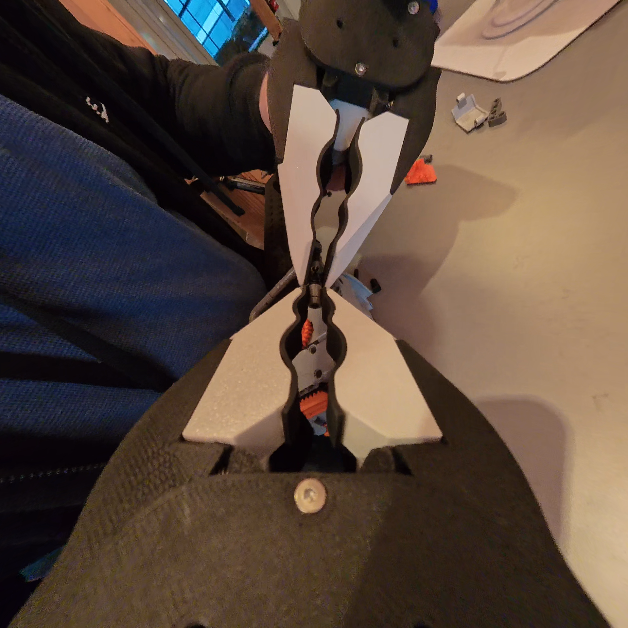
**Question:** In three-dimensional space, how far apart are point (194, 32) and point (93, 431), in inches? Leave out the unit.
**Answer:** 254.7

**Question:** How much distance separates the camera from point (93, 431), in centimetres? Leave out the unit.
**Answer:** 17.5

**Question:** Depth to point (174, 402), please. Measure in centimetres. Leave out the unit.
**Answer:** 7.2

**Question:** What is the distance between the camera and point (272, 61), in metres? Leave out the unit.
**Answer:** 0.134

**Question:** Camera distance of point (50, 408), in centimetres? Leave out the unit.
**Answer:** 16.1

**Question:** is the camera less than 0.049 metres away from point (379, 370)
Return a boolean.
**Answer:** false

